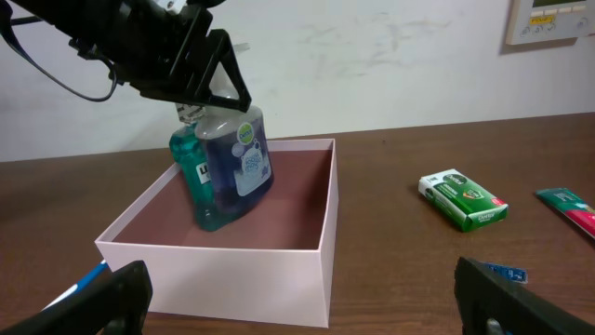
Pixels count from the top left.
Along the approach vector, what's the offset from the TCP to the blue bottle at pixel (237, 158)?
about 21.7 cm

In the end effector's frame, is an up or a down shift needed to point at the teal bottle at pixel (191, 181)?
down

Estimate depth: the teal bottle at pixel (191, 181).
about 35.8 cm

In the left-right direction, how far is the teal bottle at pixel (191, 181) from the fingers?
left: 12.5 cm

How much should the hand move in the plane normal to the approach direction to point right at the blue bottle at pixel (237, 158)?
left: 6.1 cm, then down: 5.2 cm

